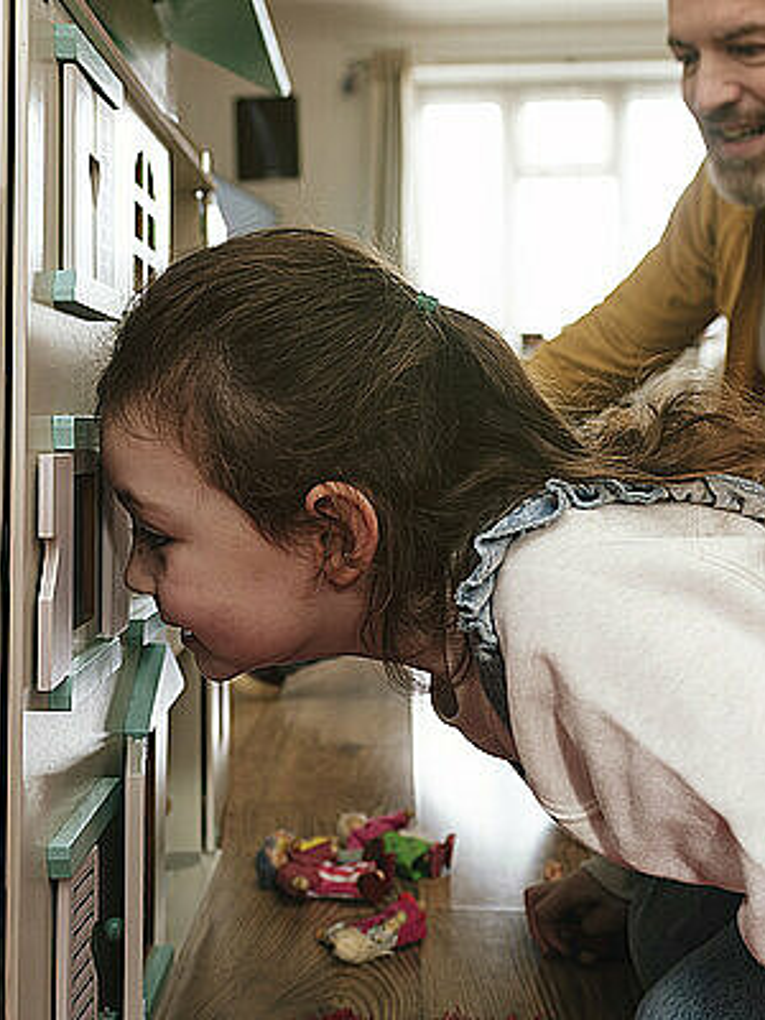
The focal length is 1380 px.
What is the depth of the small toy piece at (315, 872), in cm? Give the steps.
Opposite edges: (256, 865), (389, 877)
Physical span ≈ 14.0 cm
Span in the image = √((389 − 256)² + (877 − 865)²) = 134 px
Distance from the camera = focal length × physical span ÷ span in the image = 1380 × 14.0 ÷ 134 = 144.2 cm
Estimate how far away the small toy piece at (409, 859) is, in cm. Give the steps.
Opposite edges: (364, 851), (452, 858)
Physical span ≈ 9.7 cm
Span in the image = √((452 − 364)² + (858 − 851)²) = 88 px
Distance from the camera = focal length × physical span ÷ span in the image = 1380 × 9.7 ÷ 88 = 152.1 cm
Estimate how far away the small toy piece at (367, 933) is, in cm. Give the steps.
Opposite edges: (329, 954), (425, 912)
Physical span ≈ 9.8 cm
Span in the image = √((425 − 329)² + (954 − 912)²) = 105 px
Distance from the camera = focal length × physical span ÷ span in the image = 1380 × 9.8 ÷ 105 = 128.8 cm
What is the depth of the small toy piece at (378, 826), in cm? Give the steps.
Opposite edges: (337, 830), (411, 826)
Physical span ≈ 8.9 cm
Span in the image = √((411 − 337)² + (830 − 826)²) = 74 px
Distance from the camera = focal length × physical span ÷ span in the image = 1380 × 8.9 ÷ 74 = 166.0 cm
